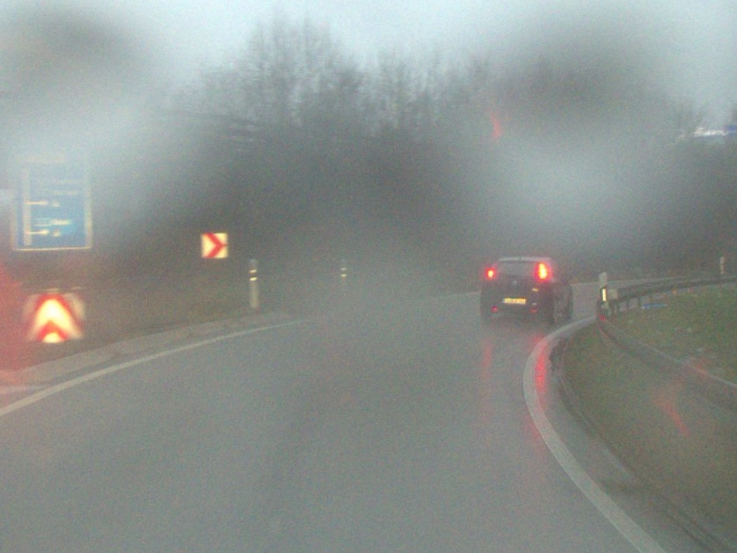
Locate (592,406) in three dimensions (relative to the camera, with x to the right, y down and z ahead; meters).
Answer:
(2.37, 1.32, 13.51)

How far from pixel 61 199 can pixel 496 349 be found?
61.2 feet

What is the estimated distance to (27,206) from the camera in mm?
40299

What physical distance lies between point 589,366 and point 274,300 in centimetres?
1058

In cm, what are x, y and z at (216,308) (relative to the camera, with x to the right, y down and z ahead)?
(-318, 65, 2597)

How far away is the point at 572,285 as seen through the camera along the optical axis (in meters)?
20.2

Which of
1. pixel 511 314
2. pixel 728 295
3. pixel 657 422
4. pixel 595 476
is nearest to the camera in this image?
pixel 595 476

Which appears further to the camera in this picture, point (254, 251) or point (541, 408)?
point (254, 251)

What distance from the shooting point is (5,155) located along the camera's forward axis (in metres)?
40.0

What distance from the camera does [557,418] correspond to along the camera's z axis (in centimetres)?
1257

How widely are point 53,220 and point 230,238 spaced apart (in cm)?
1632

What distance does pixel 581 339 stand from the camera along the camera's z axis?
65.8 ft

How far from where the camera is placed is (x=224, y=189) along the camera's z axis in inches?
1024

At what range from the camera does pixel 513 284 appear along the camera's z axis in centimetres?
2758

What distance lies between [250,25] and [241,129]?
2032mm

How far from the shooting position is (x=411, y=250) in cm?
5267

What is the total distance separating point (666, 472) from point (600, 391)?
4.77 m

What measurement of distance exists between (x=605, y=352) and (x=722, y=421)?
809 centimetres

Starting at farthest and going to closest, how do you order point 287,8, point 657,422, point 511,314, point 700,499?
1. point 511,314
2. point 287,8
3. point 657,422
4. point 700,499

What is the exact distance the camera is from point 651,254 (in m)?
20.0

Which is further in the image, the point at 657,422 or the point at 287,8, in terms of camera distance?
the point at 287,8

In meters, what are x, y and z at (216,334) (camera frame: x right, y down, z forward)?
(-3.17, 1.16, 25.98)

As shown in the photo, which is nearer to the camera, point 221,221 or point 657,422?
point 657,422
